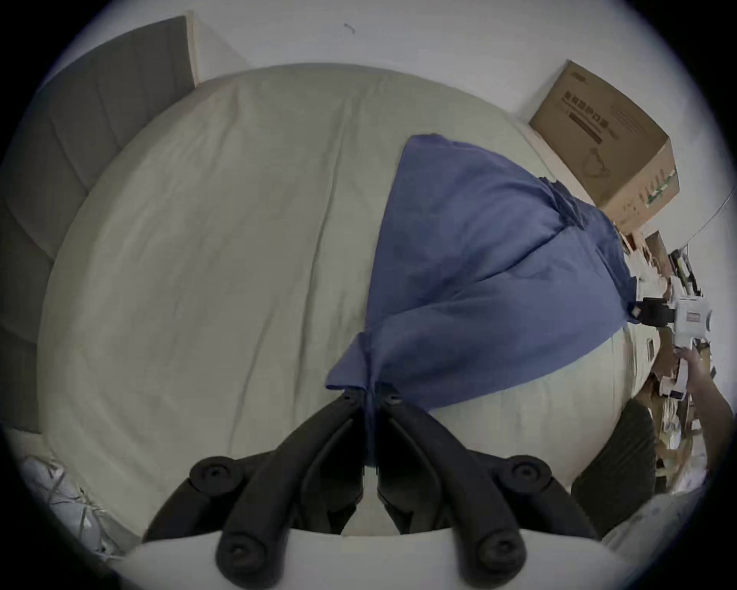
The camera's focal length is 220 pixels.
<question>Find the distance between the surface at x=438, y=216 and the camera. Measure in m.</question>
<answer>0.203 metres</answer>
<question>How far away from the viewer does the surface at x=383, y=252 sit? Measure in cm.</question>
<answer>17.6 centimetres</answer>
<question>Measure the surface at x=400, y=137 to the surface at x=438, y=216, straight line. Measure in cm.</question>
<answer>16.0 centimetres</answer>
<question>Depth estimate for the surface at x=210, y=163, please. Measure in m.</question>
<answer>0.187 metres</answer>
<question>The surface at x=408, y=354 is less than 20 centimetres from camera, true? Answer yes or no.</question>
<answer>yes</answer>
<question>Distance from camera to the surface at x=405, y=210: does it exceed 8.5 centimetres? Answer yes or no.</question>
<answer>yes</answer>
